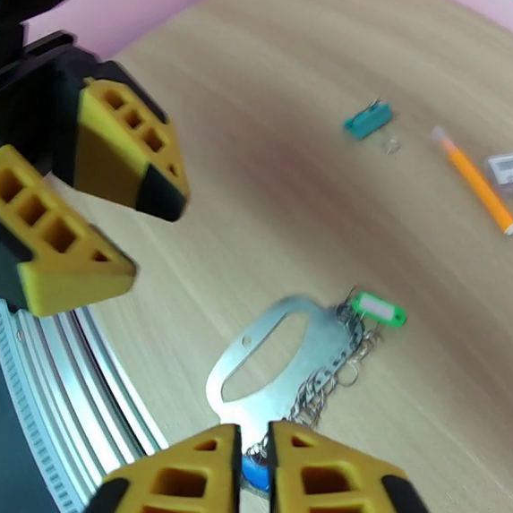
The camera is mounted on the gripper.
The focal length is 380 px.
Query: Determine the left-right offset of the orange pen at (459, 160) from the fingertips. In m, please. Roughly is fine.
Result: 0.20 m right.
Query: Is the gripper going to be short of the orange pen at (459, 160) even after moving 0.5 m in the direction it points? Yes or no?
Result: No.
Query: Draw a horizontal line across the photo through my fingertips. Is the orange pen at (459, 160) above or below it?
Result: Above.
